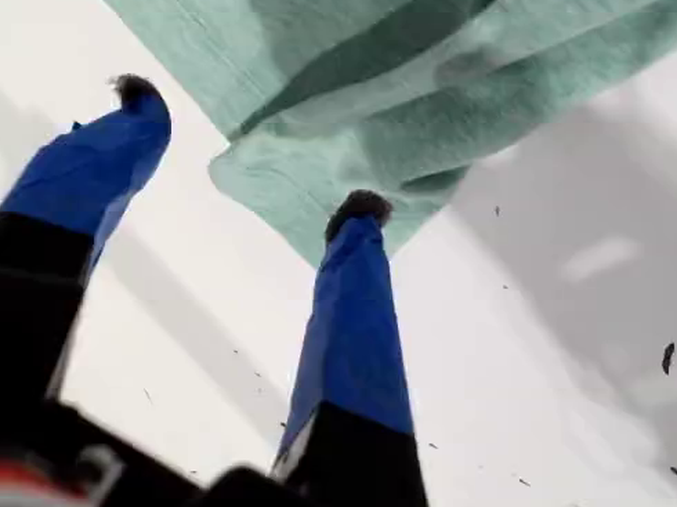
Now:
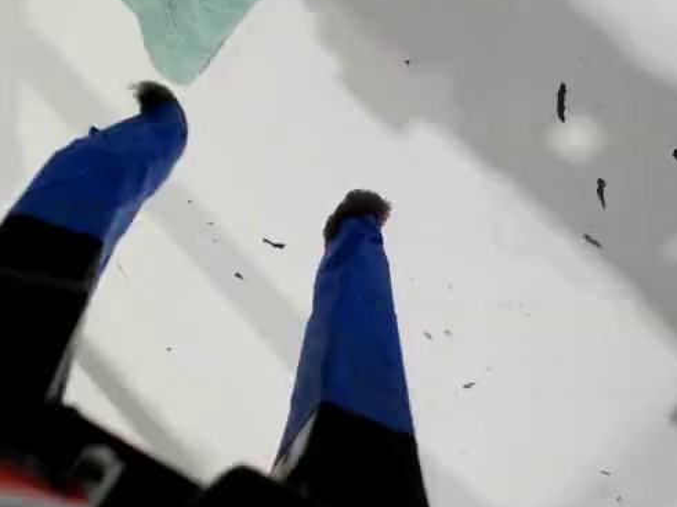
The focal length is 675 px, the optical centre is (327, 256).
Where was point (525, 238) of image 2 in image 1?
[601, 459]
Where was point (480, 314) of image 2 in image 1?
out of view
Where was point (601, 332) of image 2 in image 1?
out of view
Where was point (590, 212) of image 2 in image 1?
[670, 452]
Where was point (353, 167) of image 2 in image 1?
[427, 369]
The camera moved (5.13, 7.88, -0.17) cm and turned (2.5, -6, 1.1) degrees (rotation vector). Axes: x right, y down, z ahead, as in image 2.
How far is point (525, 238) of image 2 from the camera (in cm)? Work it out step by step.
In image 1: (601, 459)
Lens distortion: small
With the camera's turn undone = (601, 459) rotated by (-2.5, 6, -1.1) degrees = (697, 497)
Disparity in y = 497 - 238 = 259 px
Pixels from centre = 497 - 256 = 241 px
Depth = (focal length * move down - pixels from centre * move ahead) / disparity = (675 * 7.88 - 241 * (-0.17)) / 259 = (5319 - (-40.97)) / 259 = 5359.97 / 259 = 20.7 cm
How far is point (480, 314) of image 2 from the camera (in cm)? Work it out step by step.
In image 1: out of view, so can't triangulate
Depth by eye ≈ 23.3 cm
